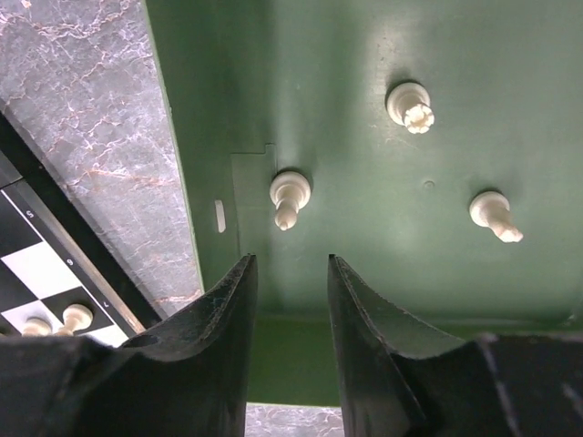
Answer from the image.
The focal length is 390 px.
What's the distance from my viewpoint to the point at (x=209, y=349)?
The camera is 6.8 centimetres from the point at (x=209, y=349).

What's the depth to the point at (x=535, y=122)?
That's 16.8 centimetres.

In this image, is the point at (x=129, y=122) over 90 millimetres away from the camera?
Yes

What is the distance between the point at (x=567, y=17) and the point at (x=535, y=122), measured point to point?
About 4.1 centimetres.

